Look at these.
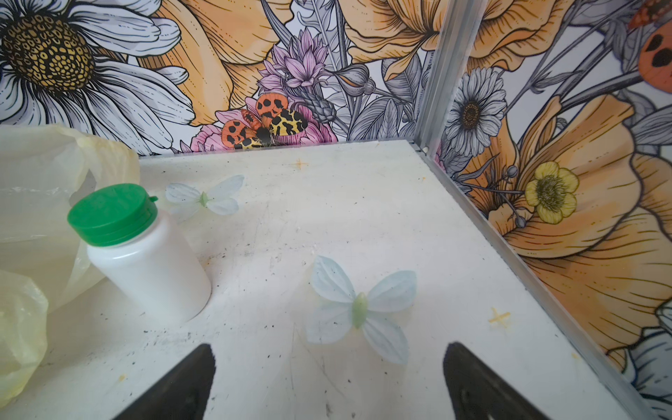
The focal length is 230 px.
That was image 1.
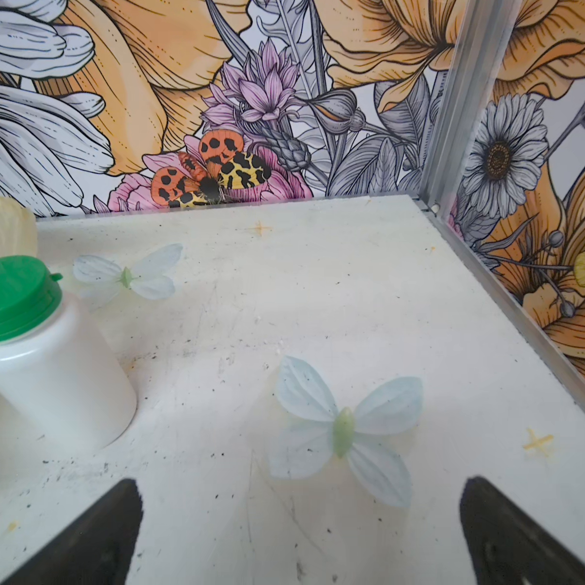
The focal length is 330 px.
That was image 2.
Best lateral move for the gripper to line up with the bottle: left.
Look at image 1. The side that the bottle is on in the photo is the left.
